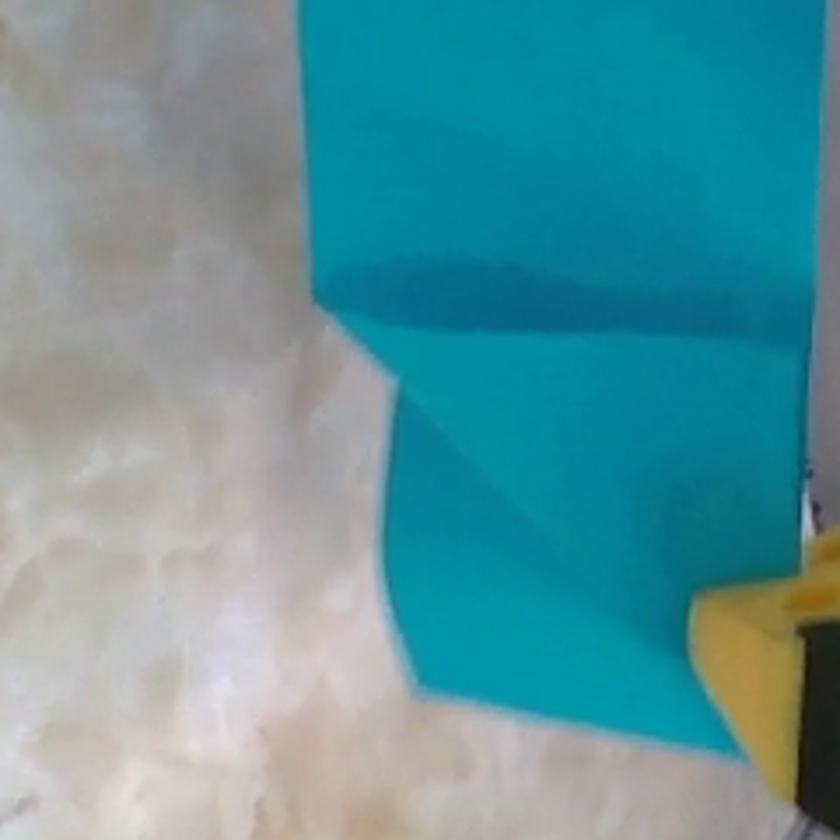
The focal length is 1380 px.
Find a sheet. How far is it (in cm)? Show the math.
Position in the image: (572, 155)
Edges: (309, 245), (817, 245)
Apparent size = 817 - 309 = 508 px
Physical size ≈ 9.5 cm
Depth = focal length × physical size / apparent size = 1380 × 9.5 / 508 = 25.8 cm
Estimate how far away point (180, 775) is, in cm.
30.7
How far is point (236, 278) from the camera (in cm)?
33.1
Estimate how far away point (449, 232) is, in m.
0.251
